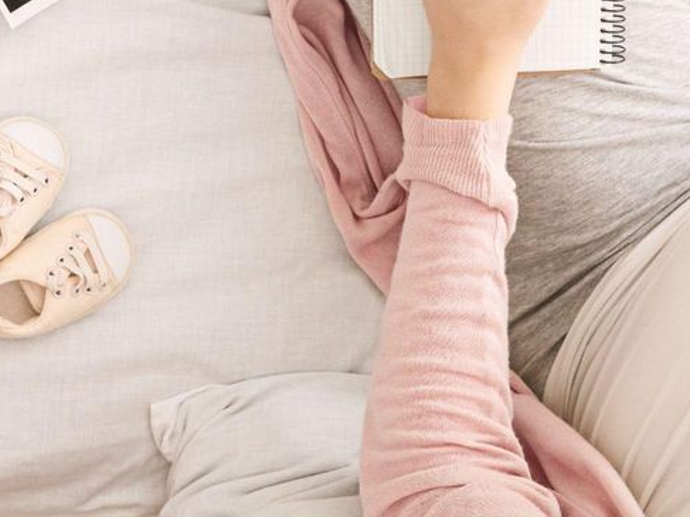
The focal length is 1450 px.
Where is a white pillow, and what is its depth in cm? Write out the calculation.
Position in the image: (264, 448)
Edge pixels: (165, 456), (359, 436)
Size in the image = sqrt((359 - 165)^2 + (456 - 436)^2) = 195 px
Real size: about 12.1 cm
Distance = focal length * real size / size in the image = 1450 * 12.1 / 195 = 90.0 cm
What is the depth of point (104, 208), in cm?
95.9
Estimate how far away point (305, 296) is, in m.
0.967
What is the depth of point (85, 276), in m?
0.938
